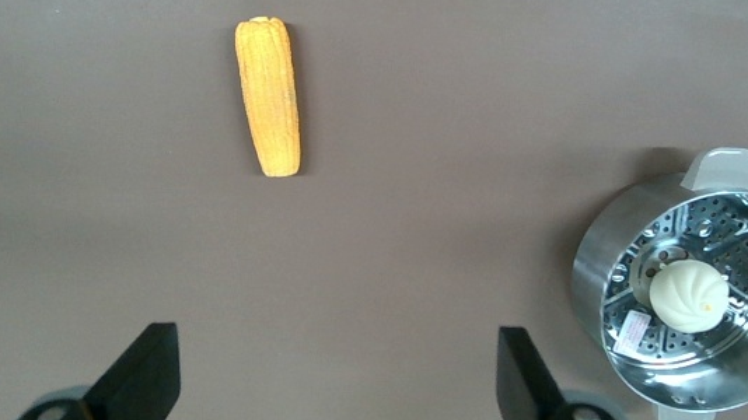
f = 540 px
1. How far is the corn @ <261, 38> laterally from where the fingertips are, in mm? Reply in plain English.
The lateral move that lines the hand up with the corn @ <261, 38> is 94 millimetres left.
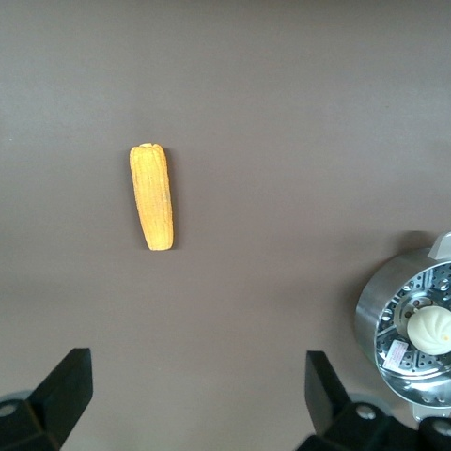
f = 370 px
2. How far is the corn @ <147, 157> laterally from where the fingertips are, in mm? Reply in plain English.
The lateral move that lines the hand up with the corn @ <147, 157> is 95 millimetres left.
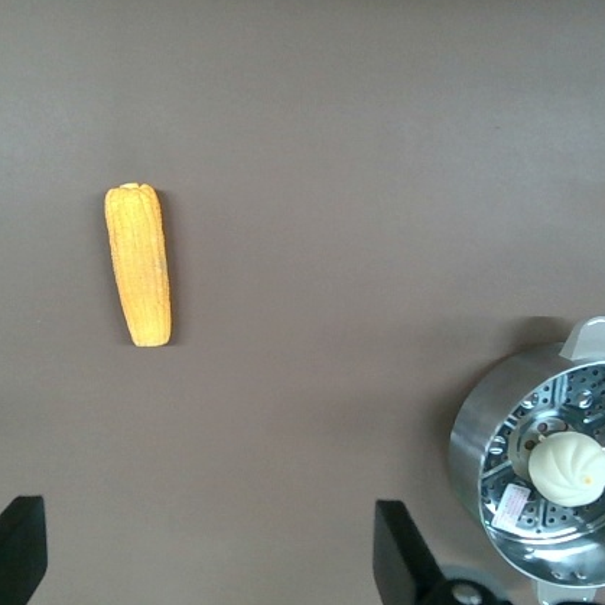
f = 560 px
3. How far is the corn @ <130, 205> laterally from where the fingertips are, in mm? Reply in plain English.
The lateral move that lines the hand up with the corn @ <130, 205> is 96 millimetres left.
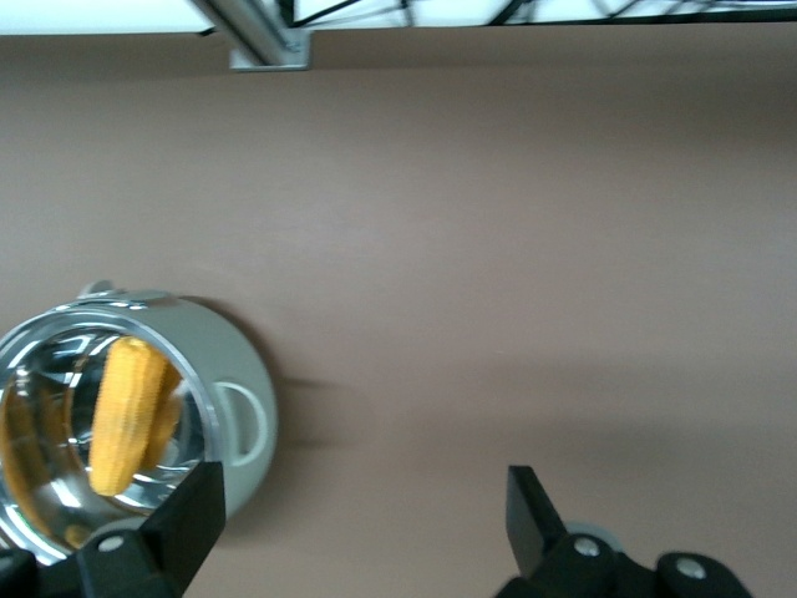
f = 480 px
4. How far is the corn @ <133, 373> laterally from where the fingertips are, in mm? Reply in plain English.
The lateral move that lines the hand up with the corn @ <133, 373> is 228 millimetres left.
